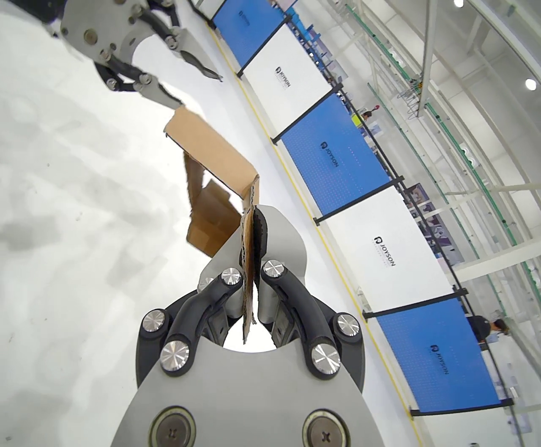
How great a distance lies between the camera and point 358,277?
2590 mm

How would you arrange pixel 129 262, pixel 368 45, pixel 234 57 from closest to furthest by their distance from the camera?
pixel 129 262 → pixel 234 57 → pixel 368 45

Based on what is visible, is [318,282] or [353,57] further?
[353,57]

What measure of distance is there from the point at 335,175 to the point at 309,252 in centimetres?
116.3

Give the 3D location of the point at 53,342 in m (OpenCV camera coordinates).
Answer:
(-0.204, 0.119, 0.181)

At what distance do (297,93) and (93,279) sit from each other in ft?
10.356

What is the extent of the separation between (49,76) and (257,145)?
222.1 cm

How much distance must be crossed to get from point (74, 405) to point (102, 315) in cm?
8.5

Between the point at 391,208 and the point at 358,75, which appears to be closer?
the point at 391,208

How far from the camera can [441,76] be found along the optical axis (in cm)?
417.8

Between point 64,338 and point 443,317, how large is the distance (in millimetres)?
3112

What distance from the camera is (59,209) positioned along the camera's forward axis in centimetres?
23.4

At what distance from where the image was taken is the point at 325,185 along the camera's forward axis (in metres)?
2.708

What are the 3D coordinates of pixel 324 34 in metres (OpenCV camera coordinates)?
(1.360, -4.156, 4.286)

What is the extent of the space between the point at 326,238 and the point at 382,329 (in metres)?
1.342

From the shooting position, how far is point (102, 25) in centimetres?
15.4

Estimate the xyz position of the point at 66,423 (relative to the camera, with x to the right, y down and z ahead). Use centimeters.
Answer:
(-17.9, 18.5, 15.9)

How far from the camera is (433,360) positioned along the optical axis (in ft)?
7.268

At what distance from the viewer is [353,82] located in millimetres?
4434

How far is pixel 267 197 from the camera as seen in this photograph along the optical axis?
6.516 feet

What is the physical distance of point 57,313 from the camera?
19.4cm

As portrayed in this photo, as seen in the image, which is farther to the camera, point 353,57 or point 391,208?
point 353,57

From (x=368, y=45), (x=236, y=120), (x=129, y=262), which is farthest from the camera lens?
(x=368, y=45)
